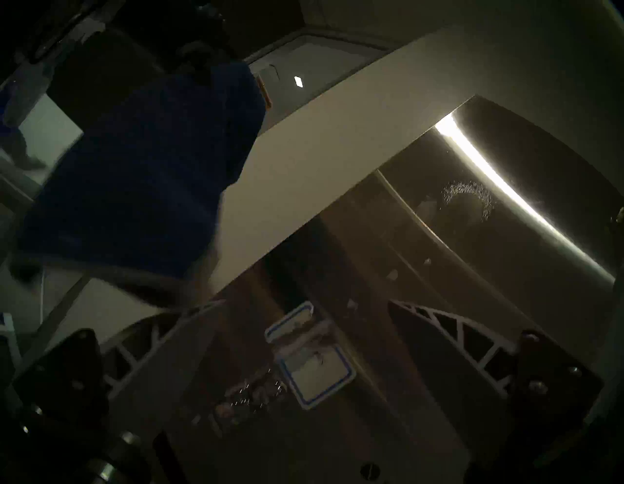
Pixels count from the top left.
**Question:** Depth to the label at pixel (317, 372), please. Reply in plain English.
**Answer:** The label at pixel (317, 372) sits about 21.0 cm away.

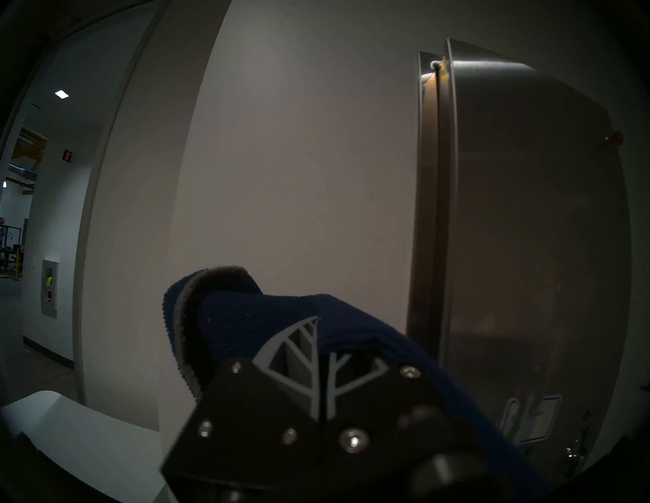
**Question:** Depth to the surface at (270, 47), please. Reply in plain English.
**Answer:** The surface at (270, 47) sits about 29.5 cm away.

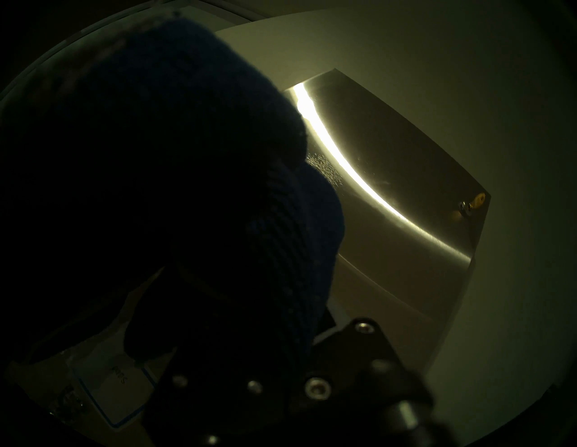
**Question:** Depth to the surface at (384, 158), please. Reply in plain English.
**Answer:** The surface at (384, 158) sits about 24.9 cm away.

